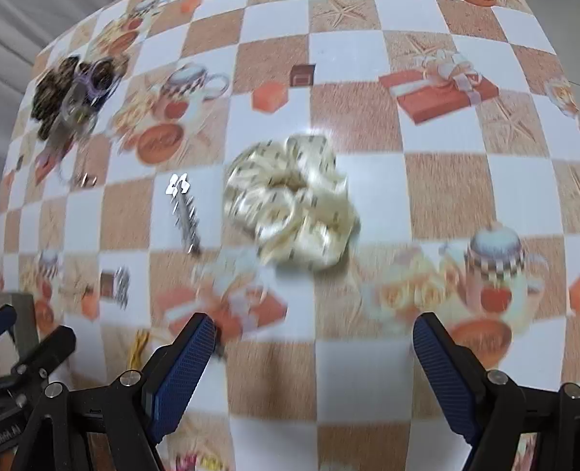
[request] Give me the depth of the spot at (523, 265).
[reply] It's 16.4 centimetres away.
[request] How far does the spot at (275, 385) sit from the spot at (357, 339)?
[reply] Around 6.7 centimetres.
[request] From this vantage point, how far off is the spot at (221, 238)?
[reply] Estimated at 21.3 centimetres.
[request] If I drew a straight line from the spot at (159, 374) to the spot at (523, 265), how long would it be?
[reply] Close to 22.6 centimetres.
[request] dist the spot at (293, 62) to the spot at (221, 238)?
[reply] Just about 15.8 centimetres.
[request] Distance of the spot at (159, 374) from camera < 12 centimetres? True or false?
[reply] true
[request] Could you estimate how far the spot at (357, 339) is from the camera?
[reply] Close to 18.4 centimetres.
